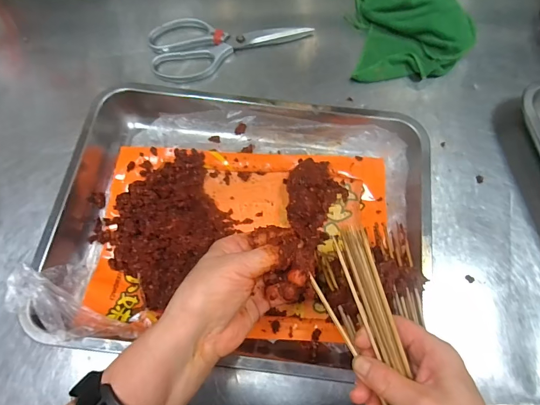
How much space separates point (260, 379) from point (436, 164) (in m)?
0.327

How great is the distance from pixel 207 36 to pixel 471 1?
1.392 ft

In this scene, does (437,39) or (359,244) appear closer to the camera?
(359,244)

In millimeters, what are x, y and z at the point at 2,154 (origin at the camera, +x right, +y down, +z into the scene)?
(-325, -59, 464)

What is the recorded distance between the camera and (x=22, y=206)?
0.440m

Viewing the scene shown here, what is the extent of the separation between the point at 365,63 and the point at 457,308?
0.334 meters

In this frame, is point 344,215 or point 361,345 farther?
point 344,215

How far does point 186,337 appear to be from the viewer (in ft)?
0.820

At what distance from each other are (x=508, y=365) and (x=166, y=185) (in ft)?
1.348

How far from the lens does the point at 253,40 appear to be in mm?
504

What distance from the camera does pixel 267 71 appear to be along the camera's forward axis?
0.491 metres

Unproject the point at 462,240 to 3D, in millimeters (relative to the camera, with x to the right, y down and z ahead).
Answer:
(227, 45, 410)

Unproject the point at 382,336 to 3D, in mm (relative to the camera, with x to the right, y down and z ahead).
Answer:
(86, 102, 270)

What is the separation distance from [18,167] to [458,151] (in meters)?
0.548

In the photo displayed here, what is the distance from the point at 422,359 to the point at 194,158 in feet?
1.034

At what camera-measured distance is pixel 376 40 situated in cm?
50.1

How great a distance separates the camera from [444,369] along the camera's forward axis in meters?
0.241

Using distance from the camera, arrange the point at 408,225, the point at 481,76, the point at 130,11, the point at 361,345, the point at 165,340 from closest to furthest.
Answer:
the point at 165,340, the point at 361,345, the point at 408,225, the point at 481,76, the point at 130,11

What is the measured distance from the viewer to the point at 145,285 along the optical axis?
377mm

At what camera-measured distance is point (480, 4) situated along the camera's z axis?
0.552 metres

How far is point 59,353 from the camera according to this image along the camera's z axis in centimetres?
38.2

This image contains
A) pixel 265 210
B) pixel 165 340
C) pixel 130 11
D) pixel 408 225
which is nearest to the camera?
pixel 165 340

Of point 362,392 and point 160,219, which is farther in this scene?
point 160,219
